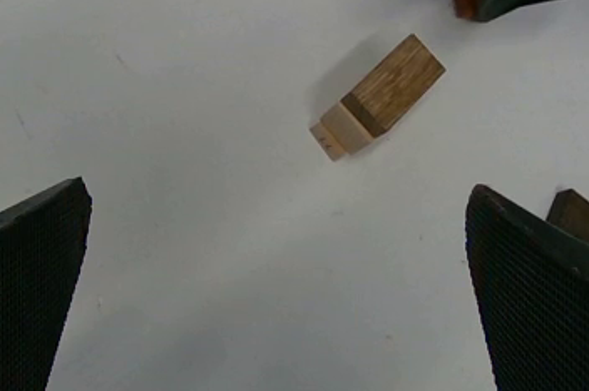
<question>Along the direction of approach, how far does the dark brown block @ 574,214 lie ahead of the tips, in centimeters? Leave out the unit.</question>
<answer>15.0</answer>
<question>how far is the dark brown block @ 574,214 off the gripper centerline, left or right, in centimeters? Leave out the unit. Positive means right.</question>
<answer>18.9</answer>
